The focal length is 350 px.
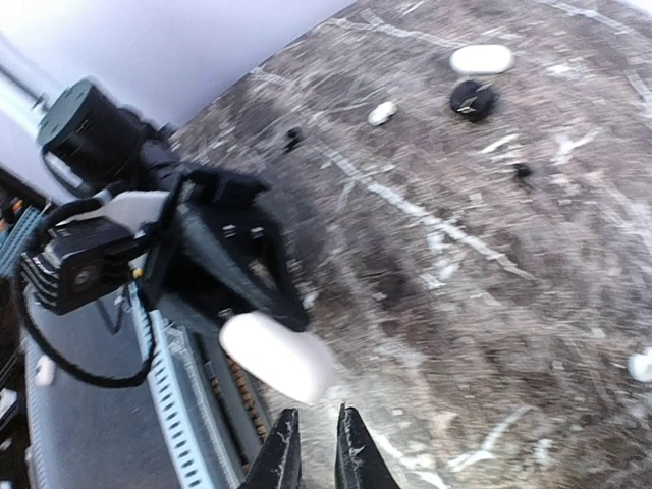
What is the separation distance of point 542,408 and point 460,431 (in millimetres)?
62

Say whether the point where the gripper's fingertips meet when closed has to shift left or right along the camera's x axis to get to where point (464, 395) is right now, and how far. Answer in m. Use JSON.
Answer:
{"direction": "right", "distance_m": 0.107}

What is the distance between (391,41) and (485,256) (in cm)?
34.6

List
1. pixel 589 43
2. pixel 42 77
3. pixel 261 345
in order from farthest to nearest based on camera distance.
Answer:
pixel 589 43 > pixel 42 77 > pixel 261 345

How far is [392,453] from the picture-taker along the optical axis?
225 mm

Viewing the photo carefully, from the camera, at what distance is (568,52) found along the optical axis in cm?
29.8

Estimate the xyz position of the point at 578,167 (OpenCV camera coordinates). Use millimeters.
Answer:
(237, -70, 249)

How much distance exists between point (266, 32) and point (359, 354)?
22.60 inches

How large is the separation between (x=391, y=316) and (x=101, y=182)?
0.241 m

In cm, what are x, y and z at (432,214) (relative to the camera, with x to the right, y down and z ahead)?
(10.3, -2.7, 29.6)

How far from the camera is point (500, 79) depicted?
32.5 centimetres

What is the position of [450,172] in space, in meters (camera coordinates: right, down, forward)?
(0.126, -0.068, 0.306)

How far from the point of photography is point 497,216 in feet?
0.881

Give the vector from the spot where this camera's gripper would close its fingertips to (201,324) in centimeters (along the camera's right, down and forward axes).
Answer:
(-6.2, -0.9, 8.5)

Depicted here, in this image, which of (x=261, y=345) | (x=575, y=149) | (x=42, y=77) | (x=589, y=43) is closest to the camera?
(x=261, y=345)

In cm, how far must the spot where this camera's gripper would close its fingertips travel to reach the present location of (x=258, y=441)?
22.1

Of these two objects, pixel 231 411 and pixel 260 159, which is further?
pixel 260 159

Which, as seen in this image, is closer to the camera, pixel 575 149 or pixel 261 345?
pixel 261 345

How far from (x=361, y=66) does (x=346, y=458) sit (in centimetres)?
46.7

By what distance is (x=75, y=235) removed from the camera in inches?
4.93

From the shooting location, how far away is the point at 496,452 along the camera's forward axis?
19.3 centimetres

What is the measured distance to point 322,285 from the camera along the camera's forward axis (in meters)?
0.313

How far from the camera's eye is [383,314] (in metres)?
0.277

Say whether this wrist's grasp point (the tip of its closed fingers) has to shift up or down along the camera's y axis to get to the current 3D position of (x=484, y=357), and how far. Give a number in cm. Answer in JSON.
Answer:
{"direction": "down", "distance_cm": 3.0}

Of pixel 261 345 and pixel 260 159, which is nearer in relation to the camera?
pixel 261 345

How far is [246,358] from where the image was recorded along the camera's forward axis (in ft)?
0.509

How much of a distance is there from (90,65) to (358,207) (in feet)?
1.690
